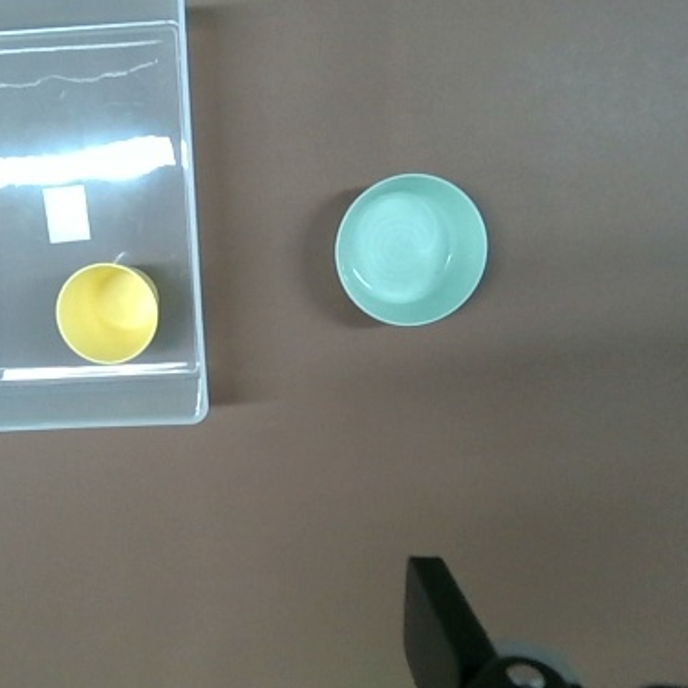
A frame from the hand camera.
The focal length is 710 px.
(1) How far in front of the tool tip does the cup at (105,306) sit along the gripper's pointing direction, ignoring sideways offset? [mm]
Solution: Approximately 424 mm
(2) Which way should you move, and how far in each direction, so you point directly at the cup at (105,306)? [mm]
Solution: 104 mm to the left, 43 mm up
